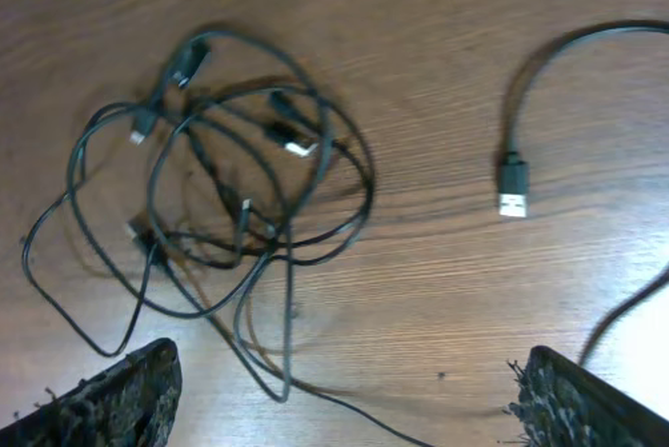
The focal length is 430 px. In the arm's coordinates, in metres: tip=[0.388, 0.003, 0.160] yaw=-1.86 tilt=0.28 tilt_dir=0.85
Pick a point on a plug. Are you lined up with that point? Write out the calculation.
Plug: at (515, 167)
Spot straight below the gripper: (432, 180)
Offset right in the picture ≈ 0.043 m
Offset up in the picture ≈ 0.012 m
Picture right, in the arm's axes = (cos(yaw), sin(yaw)) = (cos(-1.86), sin(-1.86)) = (-0.285, -0.958)
Picture up, in the arm's axes = (-sin(yaw), cos(yaw)) = (0.958, -0.285)
Move = offset right × picture right + offset up × picture up = 0.043 × (-0.285, -0.958) + 0.012 × (0.958, -0.285) = (-0.001, -0.045) m
Goal = tip + move = (0.388, 0.003) + (-0.001, -0.045) = (0.387, -0.042) m
Distance to move = √((-0.001)² + (-0.045)²) = 0.045 m
Lined up (within 0.02 m)? 0.045 ≥ 0.02, so no
